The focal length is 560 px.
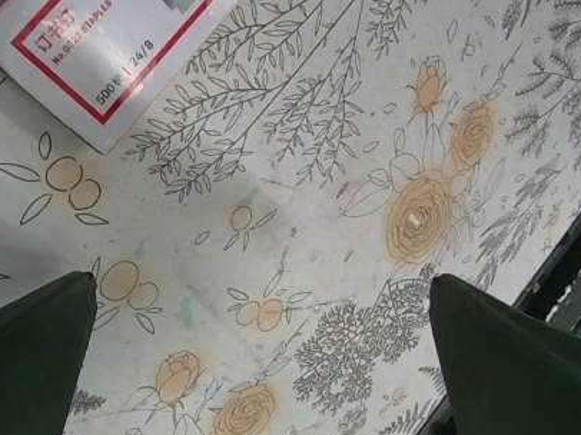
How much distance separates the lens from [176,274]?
0.569 feet

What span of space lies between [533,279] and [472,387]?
0.218 m

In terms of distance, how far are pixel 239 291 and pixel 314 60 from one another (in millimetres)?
80

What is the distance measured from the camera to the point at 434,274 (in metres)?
0.254

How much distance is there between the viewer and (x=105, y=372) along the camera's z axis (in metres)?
0.170

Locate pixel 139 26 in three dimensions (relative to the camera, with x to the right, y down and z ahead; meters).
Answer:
(-0.036, -0.045, 0.129)

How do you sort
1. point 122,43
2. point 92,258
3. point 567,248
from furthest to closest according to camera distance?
point 567,248, point 92,258, point 122,43

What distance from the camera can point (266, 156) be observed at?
17.9 cm

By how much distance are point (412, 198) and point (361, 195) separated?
0.029 meters

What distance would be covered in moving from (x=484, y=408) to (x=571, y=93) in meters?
0.213

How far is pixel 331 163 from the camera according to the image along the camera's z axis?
0.197m

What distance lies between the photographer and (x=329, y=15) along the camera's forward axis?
0.176 m

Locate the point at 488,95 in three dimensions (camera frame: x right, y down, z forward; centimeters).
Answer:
(8.3, -5.2, 23.6)

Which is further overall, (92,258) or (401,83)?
(401,83)

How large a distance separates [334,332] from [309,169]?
0.241ft

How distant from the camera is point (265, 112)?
17.3 cm

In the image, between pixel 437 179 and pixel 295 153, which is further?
pixel 437 179

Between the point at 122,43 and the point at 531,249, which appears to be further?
the point at 531,249

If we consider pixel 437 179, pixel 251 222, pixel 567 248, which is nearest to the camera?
pixel 251 222

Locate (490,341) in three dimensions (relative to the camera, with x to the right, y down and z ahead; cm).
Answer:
(3.9, 2.4, 11.1)

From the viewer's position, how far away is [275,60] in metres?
0.169

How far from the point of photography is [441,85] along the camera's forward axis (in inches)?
8.53

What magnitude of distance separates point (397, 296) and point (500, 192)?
0.073 metres
